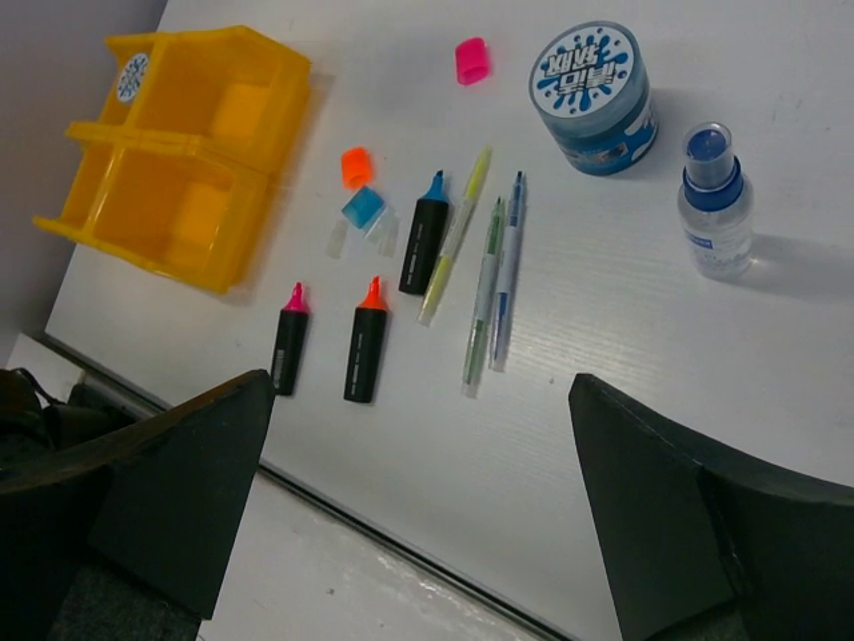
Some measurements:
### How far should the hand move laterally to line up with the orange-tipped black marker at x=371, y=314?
With respect to the gripper tips, the lateral displacement of the orange-tipped black marker at x=371, y=314 is 1.9in to the left.

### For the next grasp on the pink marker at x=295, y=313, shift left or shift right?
To grasp the pink marker at x=295, y=313, the jaws have to slide left.

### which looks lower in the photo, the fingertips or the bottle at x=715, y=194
The fingertips are lower in the photo.

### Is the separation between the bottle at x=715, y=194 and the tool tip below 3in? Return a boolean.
False

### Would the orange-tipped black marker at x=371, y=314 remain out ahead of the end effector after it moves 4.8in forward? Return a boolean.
True

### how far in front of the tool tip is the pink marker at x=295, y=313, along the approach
The fingertips would come level with the pink marker at x=295, y=313 after a forward move of 8.3in.

